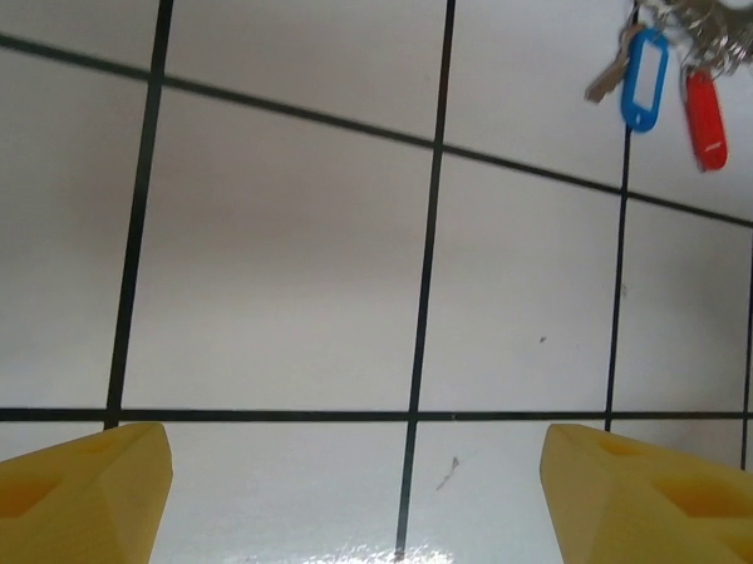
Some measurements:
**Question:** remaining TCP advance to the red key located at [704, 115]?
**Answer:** 7.1 in

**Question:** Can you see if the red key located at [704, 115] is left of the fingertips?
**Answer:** No

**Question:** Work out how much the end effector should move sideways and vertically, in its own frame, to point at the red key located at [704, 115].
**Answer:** Right: 6.7 in, then up: 1.2 in

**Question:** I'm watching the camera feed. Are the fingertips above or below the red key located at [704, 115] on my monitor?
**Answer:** Below

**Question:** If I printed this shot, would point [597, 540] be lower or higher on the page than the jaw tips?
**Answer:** Lower

